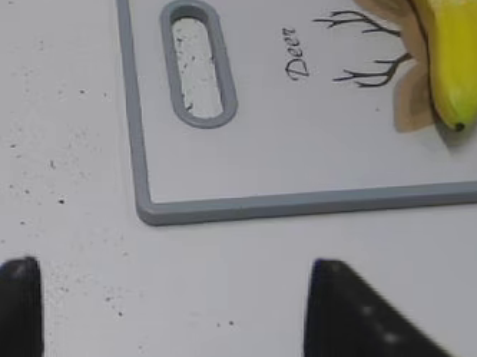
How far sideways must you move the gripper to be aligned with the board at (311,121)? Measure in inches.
right 3.4 inches
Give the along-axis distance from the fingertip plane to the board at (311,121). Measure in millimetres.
300 millimetres
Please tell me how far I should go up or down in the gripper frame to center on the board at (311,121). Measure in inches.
down 2.9 inches
